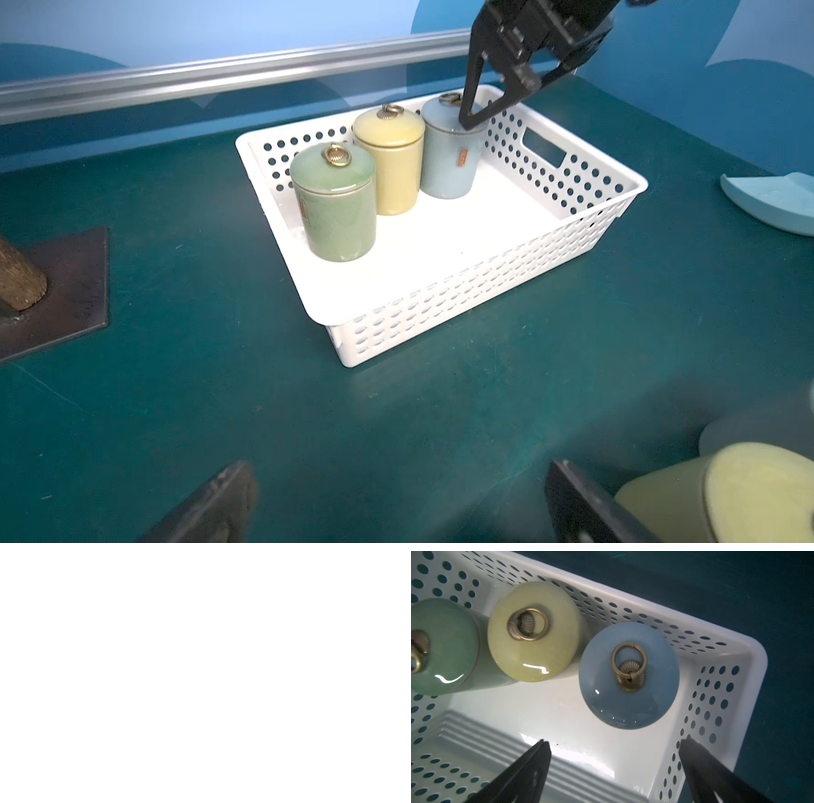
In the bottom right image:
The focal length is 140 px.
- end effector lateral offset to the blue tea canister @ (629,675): 0.010 metres to the right
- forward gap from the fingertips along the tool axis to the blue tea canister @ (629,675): 0.020 metres
